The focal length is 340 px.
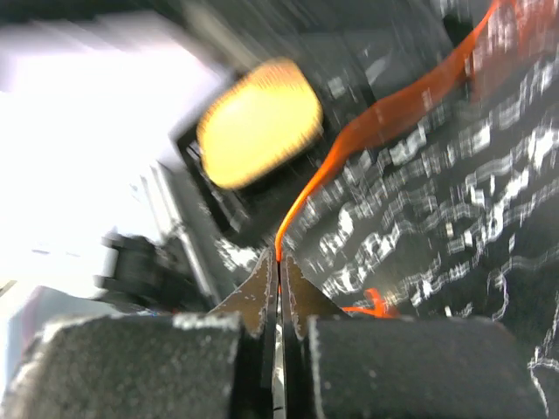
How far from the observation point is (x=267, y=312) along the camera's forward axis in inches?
3.26

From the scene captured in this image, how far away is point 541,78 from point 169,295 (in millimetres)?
540

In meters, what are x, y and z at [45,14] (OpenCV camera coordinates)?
(-0.086, -0.072, 0.123)

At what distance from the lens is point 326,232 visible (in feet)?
1.494

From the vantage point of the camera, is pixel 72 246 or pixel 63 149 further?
pixel 63 149

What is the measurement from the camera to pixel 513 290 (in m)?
0.330

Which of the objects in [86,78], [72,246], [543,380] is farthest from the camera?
[86,78]

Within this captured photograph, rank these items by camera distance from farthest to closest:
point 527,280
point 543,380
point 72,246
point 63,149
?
point 63,149
point 72,246
point 527,280
point 543,380

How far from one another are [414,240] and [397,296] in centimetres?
6.8

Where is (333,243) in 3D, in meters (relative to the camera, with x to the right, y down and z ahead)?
(0.065, 0.040, 0.444)

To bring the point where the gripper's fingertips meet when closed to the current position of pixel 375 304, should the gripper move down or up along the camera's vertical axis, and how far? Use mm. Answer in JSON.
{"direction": "down", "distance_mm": 84}

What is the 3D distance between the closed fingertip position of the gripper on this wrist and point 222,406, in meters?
0.115

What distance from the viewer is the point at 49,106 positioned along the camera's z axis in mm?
545

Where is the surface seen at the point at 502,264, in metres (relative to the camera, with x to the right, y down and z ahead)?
(0.223, 0.052, 0.344)

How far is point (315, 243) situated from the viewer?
456mm

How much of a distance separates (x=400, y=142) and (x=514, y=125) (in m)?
0.130

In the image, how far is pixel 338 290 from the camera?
413 millimetres

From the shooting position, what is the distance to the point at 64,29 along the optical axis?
126mm

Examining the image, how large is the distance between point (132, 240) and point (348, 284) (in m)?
0.269

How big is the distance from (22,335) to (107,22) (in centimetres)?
77.6

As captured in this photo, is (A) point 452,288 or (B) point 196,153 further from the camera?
(B) point 196,153

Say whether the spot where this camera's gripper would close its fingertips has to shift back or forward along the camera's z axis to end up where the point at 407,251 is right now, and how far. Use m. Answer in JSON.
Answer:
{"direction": "forward", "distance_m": 0.245}

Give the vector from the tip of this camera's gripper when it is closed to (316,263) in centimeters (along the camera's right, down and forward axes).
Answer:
(4.5, 4.5, 29.4)

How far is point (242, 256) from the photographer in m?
0.504

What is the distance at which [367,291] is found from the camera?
0.397 meters

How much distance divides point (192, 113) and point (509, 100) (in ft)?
1.712
